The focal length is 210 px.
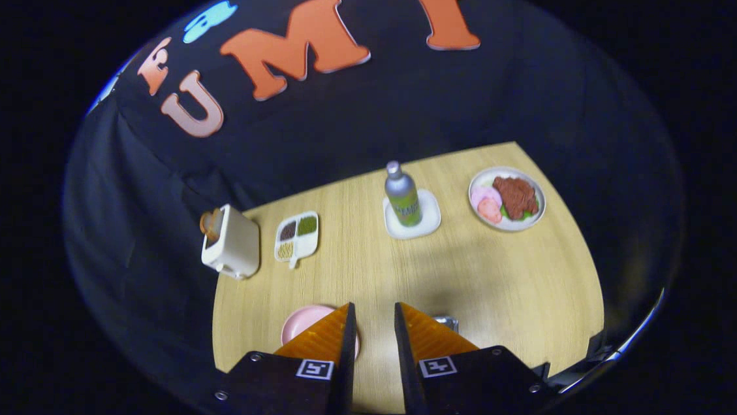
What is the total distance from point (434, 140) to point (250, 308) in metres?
0.810

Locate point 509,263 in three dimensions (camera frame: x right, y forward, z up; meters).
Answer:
(0.293, 0.361, -0.128)

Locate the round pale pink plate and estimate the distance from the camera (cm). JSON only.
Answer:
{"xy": [305, 320], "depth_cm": 41.5}

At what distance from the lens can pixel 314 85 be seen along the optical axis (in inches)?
18.23

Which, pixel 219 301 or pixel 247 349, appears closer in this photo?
pixel 247 349

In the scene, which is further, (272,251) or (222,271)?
(272,251)

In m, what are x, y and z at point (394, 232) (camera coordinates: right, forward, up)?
(0.062, 0.498, -0.068)

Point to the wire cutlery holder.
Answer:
[446, 321]

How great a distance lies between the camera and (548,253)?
1.084ft

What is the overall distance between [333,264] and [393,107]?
0.504 metres

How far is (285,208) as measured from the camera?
682 mm

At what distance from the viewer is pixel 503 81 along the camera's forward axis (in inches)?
16.21

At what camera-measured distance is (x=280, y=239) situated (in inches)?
23.35

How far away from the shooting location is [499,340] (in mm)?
270

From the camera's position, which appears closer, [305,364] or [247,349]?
[305,364]

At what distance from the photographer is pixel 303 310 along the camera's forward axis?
42.0cm

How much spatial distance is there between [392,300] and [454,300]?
0.427 ft

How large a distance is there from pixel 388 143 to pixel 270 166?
44.1 cm

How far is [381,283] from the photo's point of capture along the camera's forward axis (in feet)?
1.431
